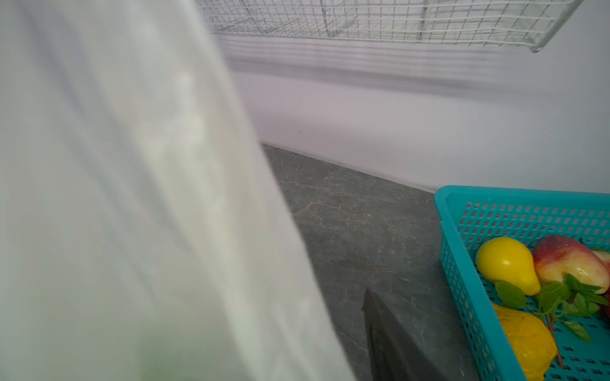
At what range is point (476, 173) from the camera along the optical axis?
411 millimetres

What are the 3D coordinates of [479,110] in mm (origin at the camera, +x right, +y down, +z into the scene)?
(285, -113, 356)

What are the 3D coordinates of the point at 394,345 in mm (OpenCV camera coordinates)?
(26, 46, 65)

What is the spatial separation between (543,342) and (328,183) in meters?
0.353

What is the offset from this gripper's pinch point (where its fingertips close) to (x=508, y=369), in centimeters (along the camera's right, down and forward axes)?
(14.8, 7.8, 6.2)

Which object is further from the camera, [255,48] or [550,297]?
[255,48]

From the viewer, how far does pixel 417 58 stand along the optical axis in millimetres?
358

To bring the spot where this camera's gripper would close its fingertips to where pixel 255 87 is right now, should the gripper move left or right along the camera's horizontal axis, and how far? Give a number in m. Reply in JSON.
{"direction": "left", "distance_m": 0.134}

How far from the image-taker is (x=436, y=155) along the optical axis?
0.427 metres

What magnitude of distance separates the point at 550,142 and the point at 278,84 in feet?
1.679

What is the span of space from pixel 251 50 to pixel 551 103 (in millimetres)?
553

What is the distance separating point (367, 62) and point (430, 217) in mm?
292

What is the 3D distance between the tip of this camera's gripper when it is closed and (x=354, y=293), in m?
0.240

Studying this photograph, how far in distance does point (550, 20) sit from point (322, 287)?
34.9 centimetres

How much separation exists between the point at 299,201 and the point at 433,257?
25.0 cm

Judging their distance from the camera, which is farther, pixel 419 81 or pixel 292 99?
pixel 292 99

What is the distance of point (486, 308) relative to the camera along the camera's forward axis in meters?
0.186

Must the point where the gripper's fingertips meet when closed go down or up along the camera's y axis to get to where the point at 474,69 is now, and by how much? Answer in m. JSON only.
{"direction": "up", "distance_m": 0.216}

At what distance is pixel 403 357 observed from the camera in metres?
0.060

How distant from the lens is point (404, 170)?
477mm

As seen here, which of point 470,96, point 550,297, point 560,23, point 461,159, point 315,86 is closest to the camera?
point 560,23

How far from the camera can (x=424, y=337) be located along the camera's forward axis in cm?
26.3

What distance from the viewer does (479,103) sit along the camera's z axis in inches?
13.81

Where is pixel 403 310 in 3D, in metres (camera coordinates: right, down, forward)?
(0.126, 0.159, 0.286)

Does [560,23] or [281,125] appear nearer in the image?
[560,23]

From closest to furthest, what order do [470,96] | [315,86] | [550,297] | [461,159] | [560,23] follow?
[560,23] → [550,297] → [470,96] → [461,159] → [315,86]

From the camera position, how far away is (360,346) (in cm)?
25.9
